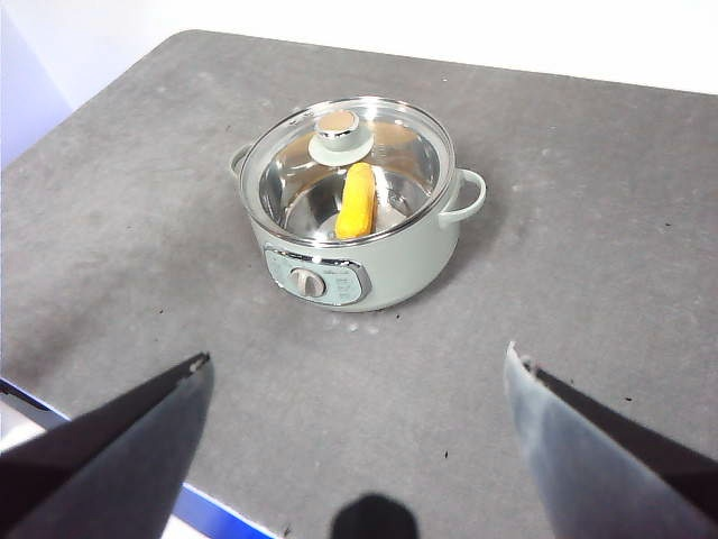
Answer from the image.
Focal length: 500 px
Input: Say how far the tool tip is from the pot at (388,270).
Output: 15.3 inches
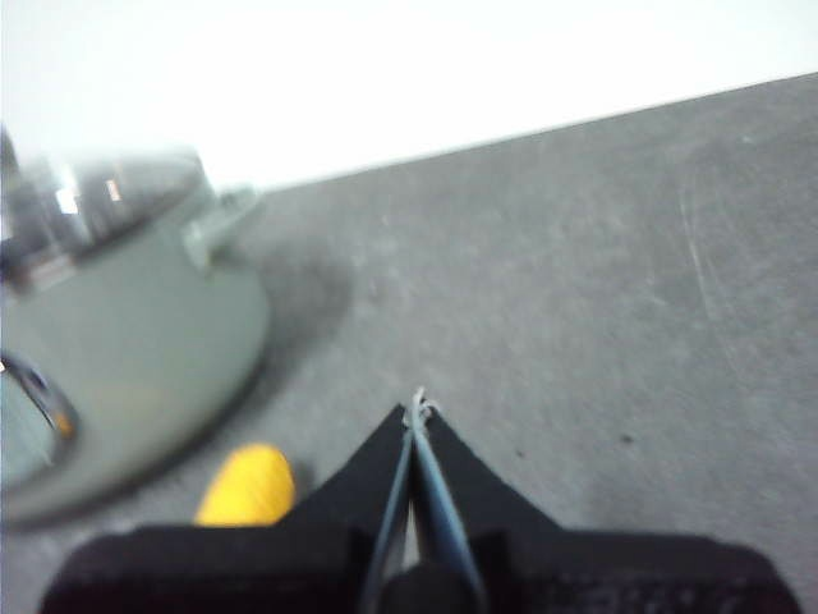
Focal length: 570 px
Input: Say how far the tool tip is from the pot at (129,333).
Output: 8.8 inches
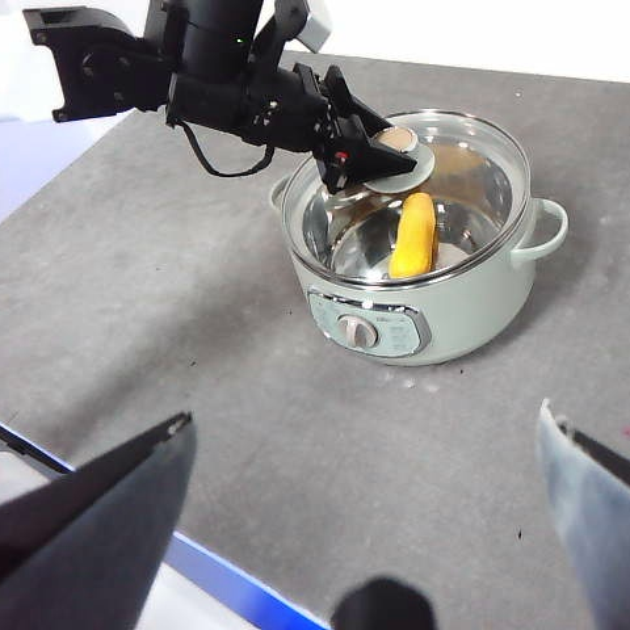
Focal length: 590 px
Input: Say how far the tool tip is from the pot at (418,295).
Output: 14.5 inches
